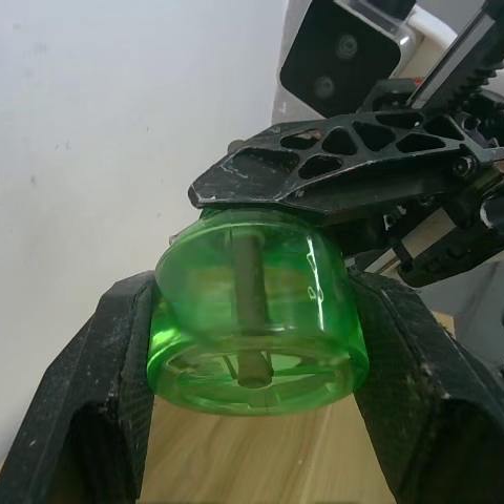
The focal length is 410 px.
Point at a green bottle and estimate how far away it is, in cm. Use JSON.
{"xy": [257, 330], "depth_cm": 6.9}
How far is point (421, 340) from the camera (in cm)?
6.5
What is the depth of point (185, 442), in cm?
30.7
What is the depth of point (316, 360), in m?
0.073
